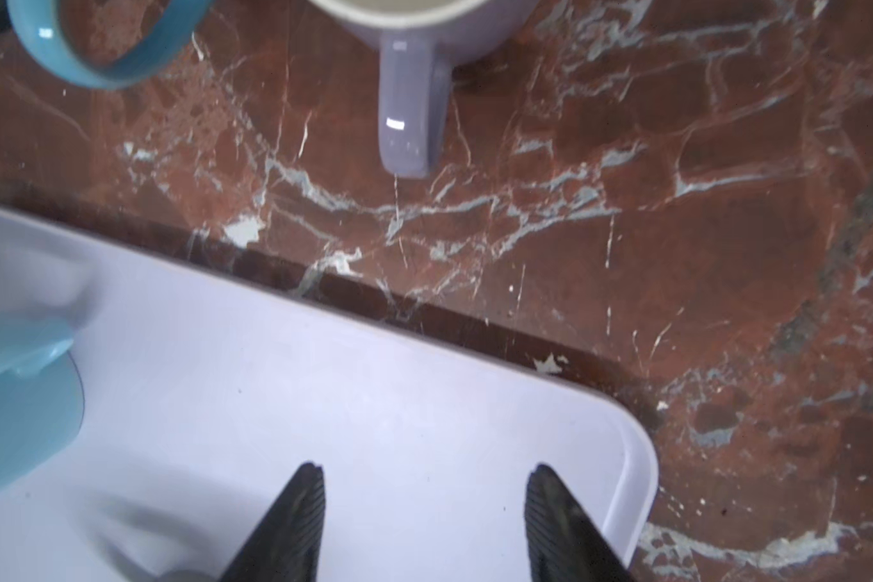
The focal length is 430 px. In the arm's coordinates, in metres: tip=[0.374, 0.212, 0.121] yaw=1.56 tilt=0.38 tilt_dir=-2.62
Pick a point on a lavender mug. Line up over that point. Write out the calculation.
Lavender mug: at (412, 114)
Where the gripper would land: (461, 317)
Offset right in the image ≈ -0.008 m
Offset up in the image ≈ 0.077 m
Image right, in the arm's axes = (cos(yaw), sin(yaw)) = (cos(1.56), sin(1.56)) = (0.011, 1.000)
Image up, in the arm's axes = (-sin(yaw), cos(yaw)) = (-1.000, 0.011)
Move = offset right × image right + offset up × image up = -0.008 × (0.011, 1.000) + 0.077 × (-1.000, 0.011) = (-0.077, -0.007) m
Goal = tip + move = (0.374, 0.212) + (-0.077, -0.007) = (0.297, 0.205) m
Length of the move = √((-0.077)² + (-0.007)²) = 0.077 m
Lined up already (within 0.02 m)? 0.077 ≥ 0.02, so no
